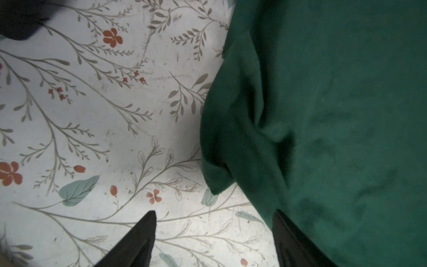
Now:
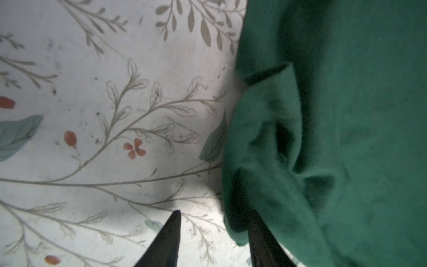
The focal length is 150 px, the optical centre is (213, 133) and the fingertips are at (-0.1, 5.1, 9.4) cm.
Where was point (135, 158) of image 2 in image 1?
[153, 203]
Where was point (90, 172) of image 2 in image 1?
[124, 213]
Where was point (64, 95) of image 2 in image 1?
[112, 162]
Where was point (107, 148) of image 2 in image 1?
[135, 196]
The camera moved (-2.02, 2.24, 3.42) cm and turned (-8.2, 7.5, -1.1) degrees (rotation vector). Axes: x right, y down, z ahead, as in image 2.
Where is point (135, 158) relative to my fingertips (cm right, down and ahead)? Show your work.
Same point in image 1: (153, 203)
Lens distortion: small, but non-square pixels can throw off triangulation
Estimated depth ≈ 9.3 cm
Right of the camera ≈ -4.9 cm
Down from the camera ≈ 1.4 cm
Offset = (right, down, depth) − fingertips = (-4.9, 1.4, 9.3) − (-0.1, 5.1, 9.4) = (-4.8, -3.7, -0.1) cm
Would closing now pinch that exact spot? no
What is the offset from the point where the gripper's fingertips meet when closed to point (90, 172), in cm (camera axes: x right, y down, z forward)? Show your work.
Same point in image 1: (124, 213)
Lens distortion: small, but non-square pixels can throw off triangulation
Estimated depth ≈ 8.8 cm
Right of the camera ≈ -7.3 cm
Down from the camera ≈ 2.1 cm
Offset = (right, down, depth) − fingertips = (-7.3, 2.1, 8.8) − (-0.1, 5.1, 9.4) = (-7.2, -3.0, -0.6) cm
Would closing now pinch that exact spot? no
